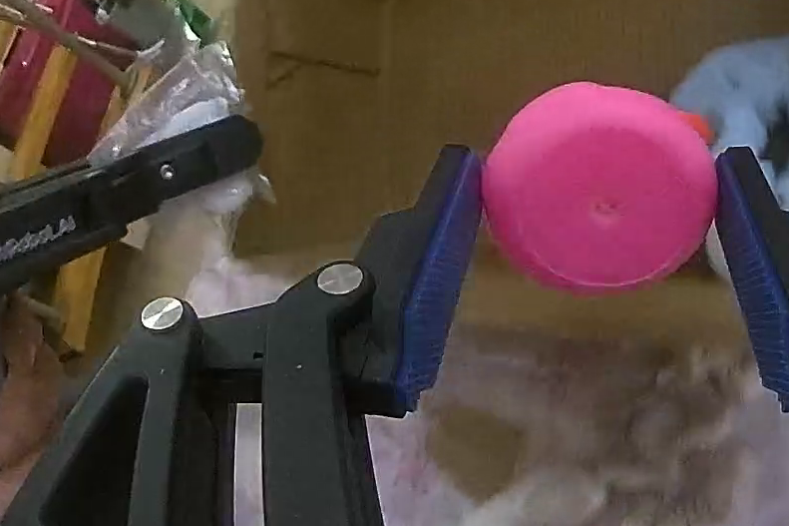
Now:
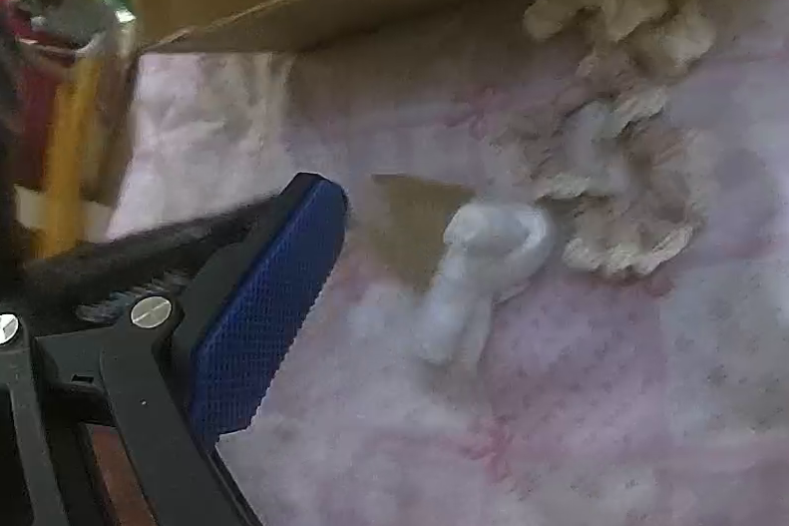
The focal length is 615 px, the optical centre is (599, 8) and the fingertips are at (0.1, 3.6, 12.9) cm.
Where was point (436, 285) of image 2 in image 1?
[495, 502]
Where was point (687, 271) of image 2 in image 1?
out of view
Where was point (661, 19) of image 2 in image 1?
[741, 358]
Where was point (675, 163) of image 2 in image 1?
[728, 480]
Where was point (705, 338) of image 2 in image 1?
out of view
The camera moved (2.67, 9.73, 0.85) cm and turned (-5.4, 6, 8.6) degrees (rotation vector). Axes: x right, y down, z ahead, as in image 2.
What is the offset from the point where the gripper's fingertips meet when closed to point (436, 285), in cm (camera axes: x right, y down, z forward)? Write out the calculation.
In image 1: (495, 502)
Lens distortion: too large to triangulate
Estimated depth ≈ 19.3 cm
Right of the camera ≈ -5.7 cm
Down from the camera ≈ 9.6 cm
Offset = (right, down, depth) - fingertips = (-5.7, 9.6, 19.3) - (0.1, 3.6, 12.9) = (-5.8, 6.0, 6.4) cm
Would the fingertips close on that exact spot? no
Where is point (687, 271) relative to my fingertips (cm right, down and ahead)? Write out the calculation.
In image 1: out of view, so can't triangulate
Estimated depth ≈ 17.6 cm
Right of the camera ≈ 2.7 cm
Down from the camera ≈ 8.1 cm
Offset = (right, down, depth) - fingertips = (2.7, 8.1, 17.6) - (0.1, 3.6, 12.9) = (2.6, 4.5, 4.7) cm
Would the fingertips close on that exact spot? no
